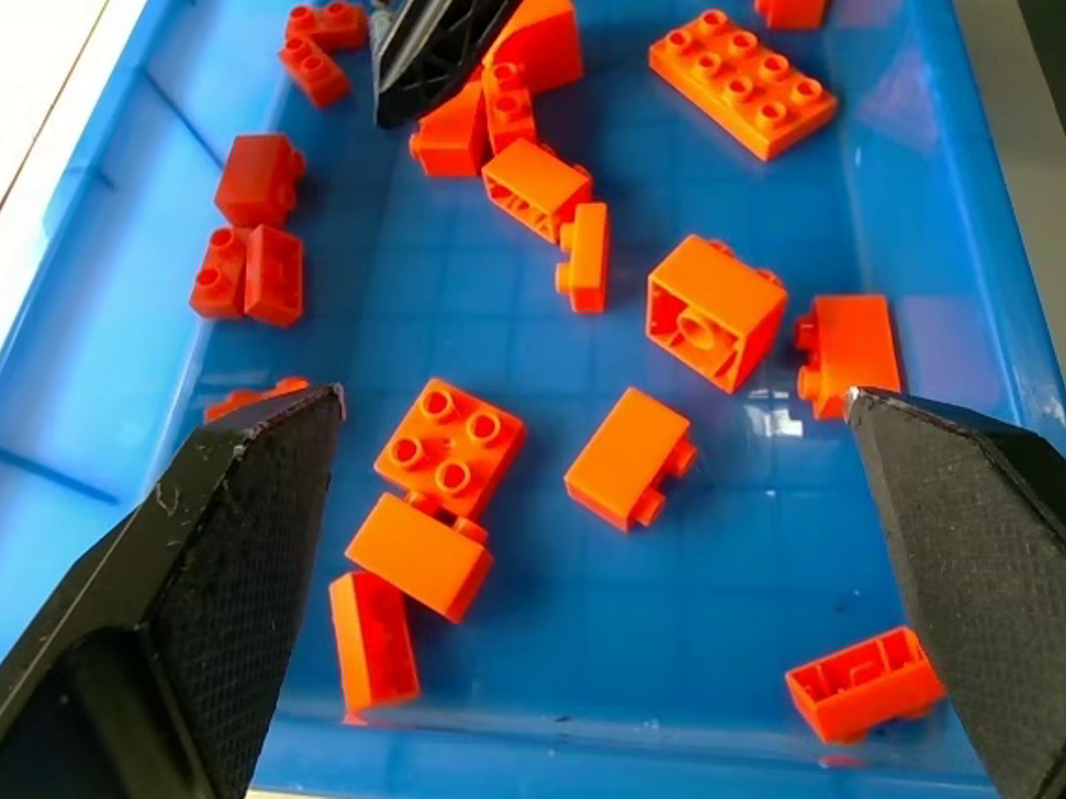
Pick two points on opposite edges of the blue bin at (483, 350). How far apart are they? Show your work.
Real size ≈ 22.4 cm
Endpoints: (2, 350), (1051, 350)
Size in the image = 1051 - 2 = 1049 px
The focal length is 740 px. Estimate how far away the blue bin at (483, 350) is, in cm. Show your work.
Depth = focal length * real size / size in the image = 740 * 22.4 / 1049 = 15.8 cm
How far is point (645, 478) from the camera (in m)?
0.18
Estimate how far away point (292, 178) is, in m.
0.25
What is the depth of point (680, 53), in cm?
25.0
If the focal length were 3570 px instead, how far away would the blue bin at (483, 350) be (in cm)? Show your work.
Depth = focal length * real size / size in the image = 3570 * 22.4 / 1049 = 76.2 cm
